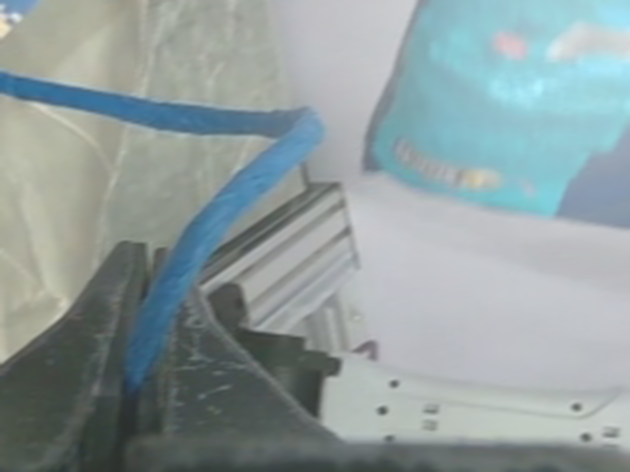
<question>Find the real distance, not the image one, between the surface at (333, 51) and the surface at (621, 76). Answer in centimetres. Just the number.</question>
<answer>58.6</answer>
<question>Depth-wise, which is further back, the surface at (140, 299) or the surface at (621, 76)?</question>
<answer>surface at (621, 76)</answer>
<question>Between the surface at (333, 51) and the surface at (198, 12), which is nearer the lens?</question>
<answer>surface at (198, 12)</answer>
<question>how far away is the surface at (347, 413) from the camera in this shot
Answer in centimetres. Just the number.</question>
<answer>58.4</answer>
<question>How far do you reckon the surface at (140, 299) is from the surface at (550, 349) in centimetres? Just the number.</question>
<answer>79.5</answer>
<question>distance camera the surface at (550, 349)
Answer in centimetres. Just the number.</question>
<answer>87.3</answer>
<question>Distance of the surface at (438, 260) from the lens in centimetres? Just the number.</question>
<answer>89.0</answer>
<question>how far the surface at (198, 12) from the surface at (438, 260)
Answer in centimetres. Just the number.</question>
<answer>34.1</answer>
